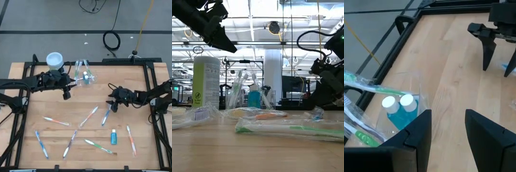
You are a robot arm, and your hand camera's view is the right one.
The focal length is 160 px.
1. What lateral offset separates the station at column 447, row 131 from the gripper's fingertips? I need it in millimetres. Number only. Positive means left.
-17
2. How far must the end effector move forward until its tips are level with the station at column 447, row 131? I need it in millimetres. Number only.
154
